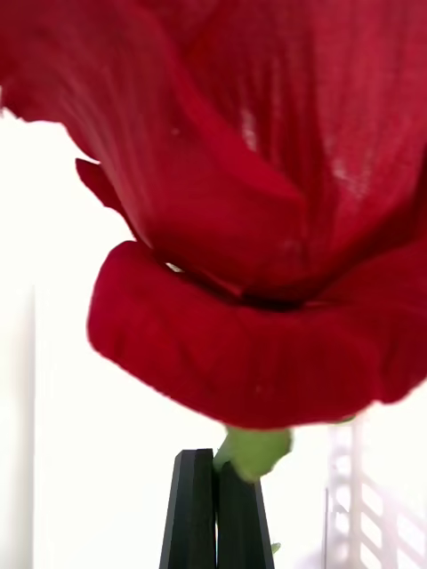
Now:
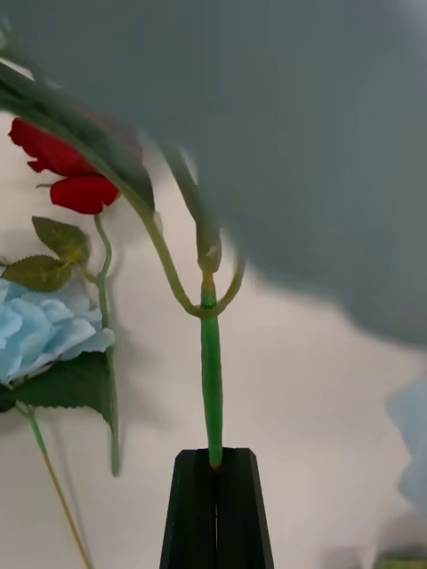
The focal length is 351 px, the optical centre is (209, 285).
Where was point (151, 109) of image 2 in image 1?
out of view
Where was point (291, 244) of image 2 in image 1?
out of view
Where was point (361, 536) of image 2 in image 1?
out of view
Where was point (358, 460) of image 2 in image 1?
out of view
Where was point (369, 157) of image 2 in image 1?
out of view
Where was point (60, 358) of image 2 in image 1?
out of view
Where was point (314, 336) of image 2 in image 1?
out of view
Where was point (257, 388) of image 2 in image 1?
out of view
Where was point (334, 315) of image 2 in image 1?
out of view
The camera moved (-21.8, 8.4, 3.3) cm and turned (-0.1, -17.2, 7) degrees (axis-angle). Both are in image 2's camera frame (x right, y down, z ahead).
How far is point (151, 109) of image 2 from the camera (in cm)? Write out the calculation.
Same point in image 1: out of view, so can't triangulate
Estimated depth ≈ 22.5 cm
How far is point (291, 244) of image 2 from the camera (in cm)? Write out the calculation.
Same point in image 1: out of view, so can't triangulate
Estimated depth ≈ 22.2 cm
